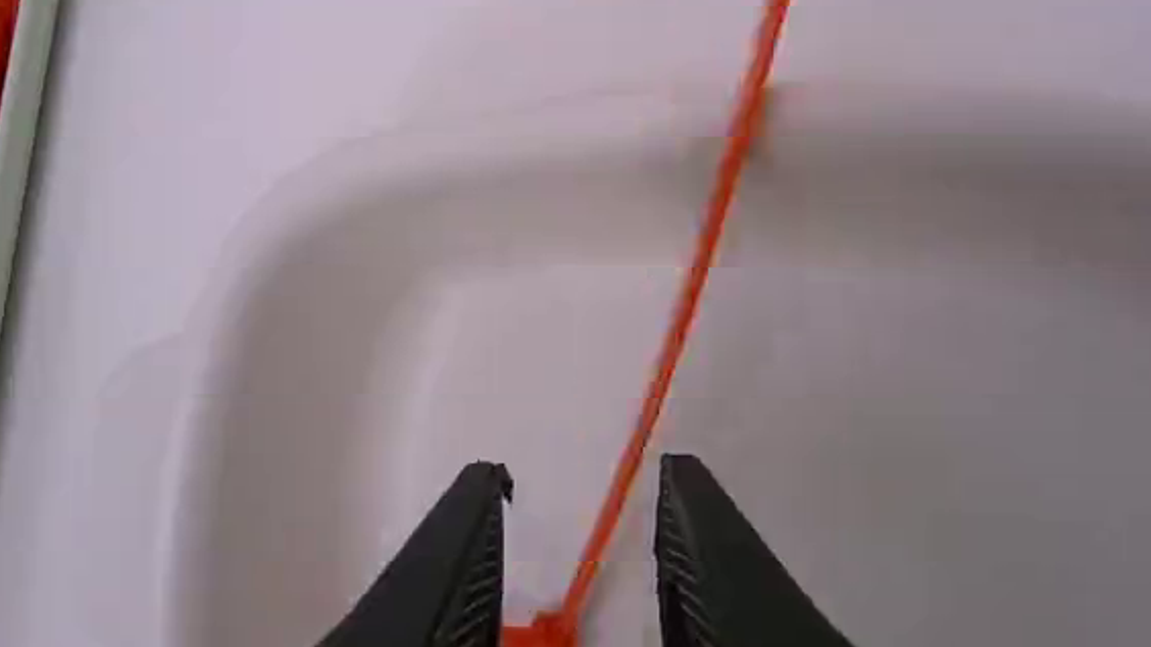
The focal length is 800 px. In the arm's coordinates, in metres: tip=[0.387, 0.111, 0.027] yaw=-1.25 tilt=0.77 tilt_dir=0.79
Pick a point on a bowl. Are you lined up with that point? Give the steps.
Bowl: pixel (335, 205)
Spot straight below the gripper: (720, 462)
Error right in the image ≈ -0.062 m
Error up in the image ≈ 0.048 m
Image right, in the arm's axes = (cos(yaw), sin(yaw)) = (cos(-1.25), sin(-1.25)) = (0.315, -0.949)
Image up, in the arm's axes = (-sin(yaw), cos(yaw)) = (0.949, 0.315)
Move = error right × image right + error up × image up = -0.062 × (0.315, -0.949) + 0.048 × (0.949, 0.315) = (0.026, 0.074) m
Target = tip + move = (0.387, 0.111) + (0.026, 0.074) = (0.413, 0.185) m
Length of the move = √(0.026² + 0.074²) = 0.078 m
Lined up (within 0.02 m)? 0.078 ≥ 0.02, so no
